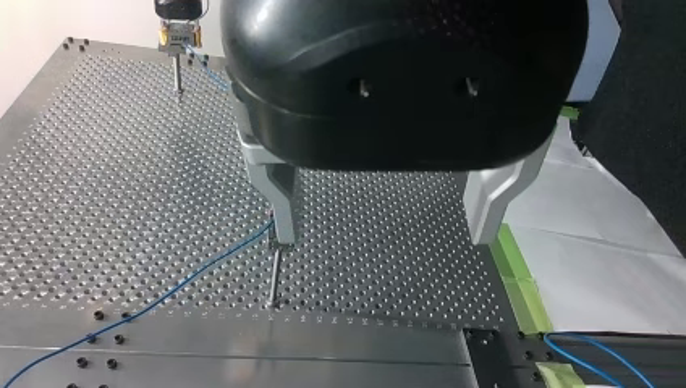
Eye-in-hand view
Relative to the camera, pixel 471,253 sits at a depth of 758 millimetres.
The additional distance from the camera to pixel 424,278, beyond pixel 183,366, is 156 millimetres.
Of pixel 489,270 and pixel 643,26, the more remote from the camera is pixel 643,26.
